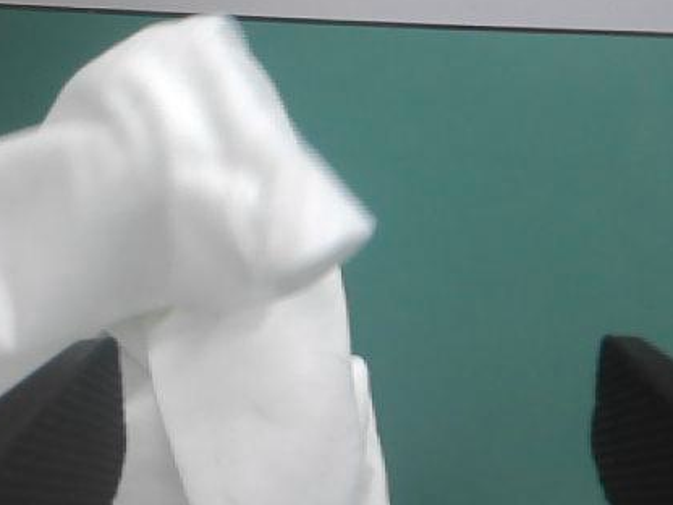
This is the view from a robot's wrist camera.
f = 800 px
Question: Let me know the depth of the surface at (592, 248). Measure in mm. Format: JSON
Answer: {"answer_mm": 265}

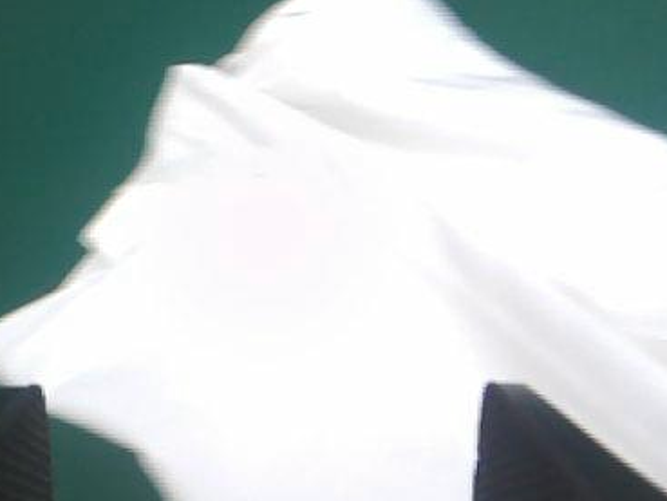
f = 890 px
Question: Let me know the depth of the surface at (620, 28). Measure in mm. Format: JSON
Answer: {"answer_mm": 276}

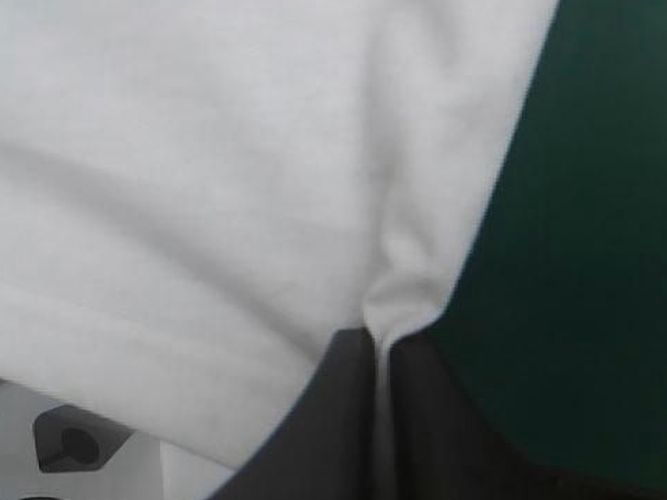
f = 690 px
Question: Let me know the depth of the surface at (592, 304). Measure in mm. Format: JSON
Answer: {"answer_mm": 127}

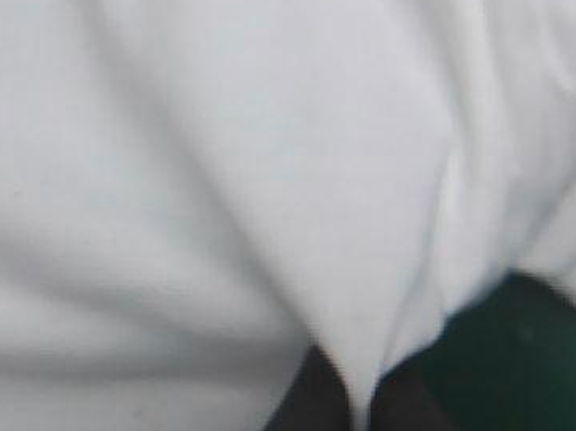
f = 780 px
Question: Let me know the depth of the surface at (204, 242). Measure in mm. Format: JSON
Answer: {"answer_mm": 144}

